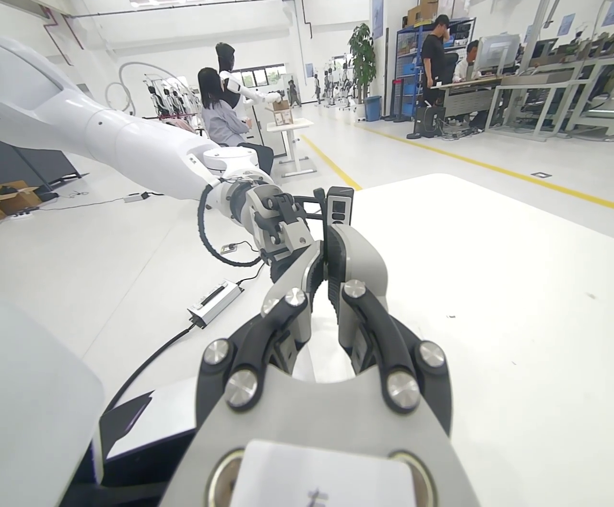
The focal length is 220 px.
The depth of point (81, 273) is 1.70 meters.
Checking point (553, 163) against point (318, 123), the farther from the camera turns out to be point (318, 123).
The depth of point (186, 245) is 1.84 meters.
Relative to the camera, point (371, 139) sits at a depth of 4.00 meters.
Point (497, 211) is at a depth of 0.50 meters.
The depth of point (126, 263) is 1.74 meters.
The distance from point (81, 273) to point (126, 263) is 0.33 meters.
The straight-line distance between point (497, 211) and point (553, 163) is 2.72 meters.
